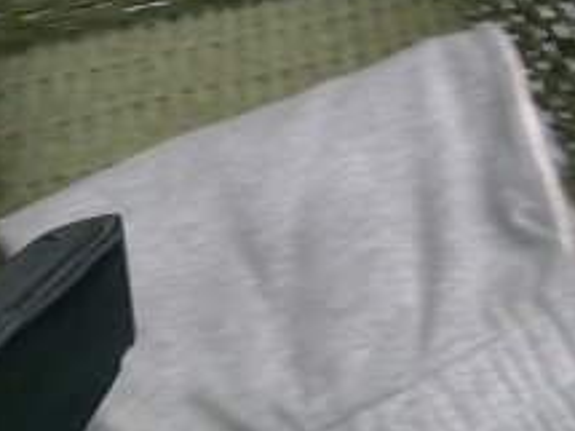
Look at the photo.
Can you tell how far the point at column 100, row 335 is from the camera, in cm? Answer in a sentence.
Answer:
The estimated depth of the point at column 100, row 335 from the camera is 8.6 cm.
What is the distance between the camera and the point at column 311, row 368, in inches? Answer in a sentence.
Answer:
From where the picture was taken, the point at column 311, row 368 is about 7.8 in away.
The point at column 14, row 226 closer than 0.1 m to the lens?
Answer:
no
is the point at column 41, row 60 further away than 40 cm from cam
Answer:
no
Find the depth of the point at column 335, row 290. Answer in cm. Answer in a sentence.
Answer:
From the viewpoint of this photo, the point at column 335, row 290 is 21.2 cm away.
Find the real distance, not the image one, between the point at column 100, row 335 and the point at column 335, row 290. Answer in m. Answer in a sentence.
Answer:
The distance of the point at column 100, row 335 from the point at column 335, row 290 is about 0.134 m.
